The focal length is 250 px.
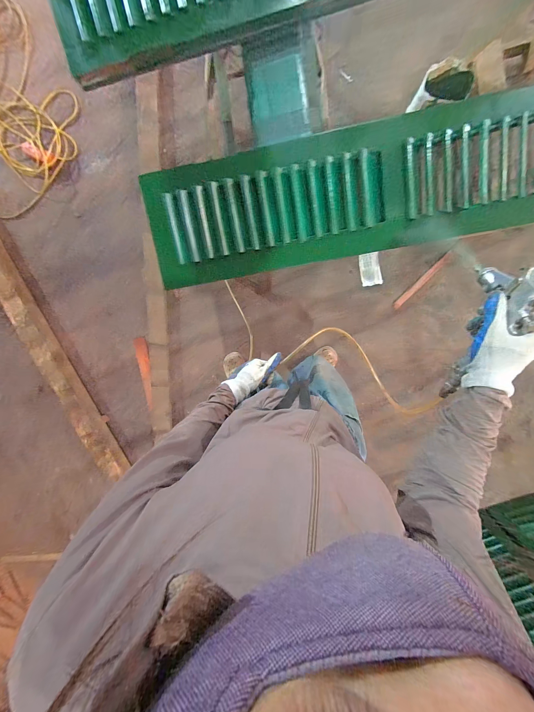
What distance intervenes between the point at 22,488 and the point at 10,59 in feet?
7.448

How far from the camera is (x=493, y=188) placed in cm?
57.2

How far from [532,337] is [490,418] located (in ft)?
0.381

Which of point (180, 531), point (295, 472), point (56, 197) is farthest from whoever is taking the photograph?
point (56, 197)

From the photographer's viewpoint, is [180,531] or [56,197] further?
[56,197]

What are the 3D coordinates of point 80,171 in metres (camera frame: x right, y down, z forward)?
(-0.933, -0.923, 1.260)

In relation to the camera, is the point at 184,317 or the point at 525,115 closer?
the point at 525,115

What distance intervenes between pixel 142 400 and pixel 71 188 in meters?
1.157

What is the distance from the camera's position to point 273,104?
0.631 metres

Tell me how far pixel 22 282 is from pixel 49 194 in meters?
0.484

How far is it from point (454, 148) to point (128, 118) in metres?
1.388

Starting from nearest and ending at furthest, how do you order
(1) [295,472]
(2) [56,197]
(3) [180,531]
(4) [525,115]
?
(3) [180,531]
(1) [295,472]
(4) [525,115]
(2) [56,197]

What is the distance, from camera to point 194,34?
57.9cm

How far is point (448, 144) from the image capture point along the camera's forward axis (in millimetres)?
555

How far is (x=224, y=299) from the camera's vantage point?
1.306m

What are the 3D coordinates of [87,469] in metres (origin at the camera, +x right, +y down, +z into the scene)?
(-1.144, 0.721, 1.606)

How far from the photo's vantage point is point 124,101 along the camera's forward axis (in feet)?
3.795

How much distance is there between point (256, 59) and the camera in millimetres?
612

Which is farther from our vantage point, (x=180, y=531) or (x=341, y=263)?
(x=341, y=263)

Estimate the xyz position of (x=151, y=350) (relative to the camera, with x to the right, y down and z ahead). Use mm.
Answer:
(-633, -29, 1387)

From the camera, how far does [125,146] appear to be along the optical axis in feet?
3.962

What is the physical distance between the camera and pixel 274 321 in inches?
52.12

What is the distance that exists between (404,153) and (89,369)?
1692mm
